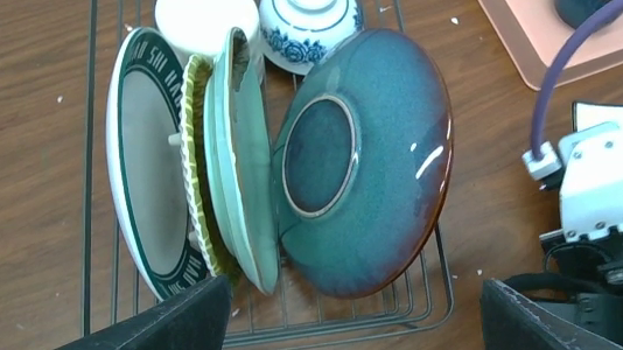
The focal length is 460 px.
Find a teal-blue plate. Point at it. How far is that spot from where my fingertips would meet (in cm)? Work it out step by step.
Where the fingertips would meet: pixel (353, 289), depth ≈ 14.8 cm
Teal-blue plate: pixel (364, 146), depth ≈ 31.1 cm
Ahead = object depth - fingertip depth = 31.1 - 14.8 = 16.3 cm
Right of the fingertips ≈ -0.1 cm
Down from the fingertips ≈ -7.0 cm
Straight-line distance = sqrt(ahead^2 + right^2 + down^2) = sqrt(16.3^2 + (-0.1)^2 + (-7.0)^2) = 17.7 cm
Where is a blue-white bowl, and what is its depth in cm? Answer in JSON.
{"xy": [309, 12], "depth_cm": 43.6}
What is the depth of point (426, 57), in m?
0.308
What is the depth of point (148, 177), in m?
0.322
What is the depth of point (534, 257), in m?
0.483
